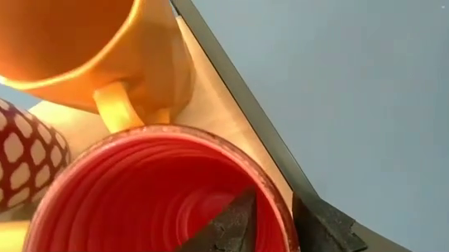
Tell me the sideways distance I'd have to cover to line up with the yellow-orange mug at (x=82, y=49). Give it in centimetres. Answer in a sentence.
Centering the tool tip on the yellow-orange mug at (x=82, y=49) calls for a sideways translation of 11 centimetres to the left.

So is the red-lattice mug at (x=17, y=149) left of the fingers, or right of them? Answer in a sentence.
Compared with the jaws, the red-lattice mug at (x=17, y=149) is off to the left.

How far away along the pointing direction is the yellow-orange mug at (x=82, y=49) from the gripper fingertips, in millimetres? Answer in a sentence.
The yellow-orange mug at (x=82, y=49) lies ahead of the gripper tips, along the gripper axis, by 75 millimetres.

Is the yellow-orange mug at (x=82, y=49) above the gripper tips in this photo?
Yes.

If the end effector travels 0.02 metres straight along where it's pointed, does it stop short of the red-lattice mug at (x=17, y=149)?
yes

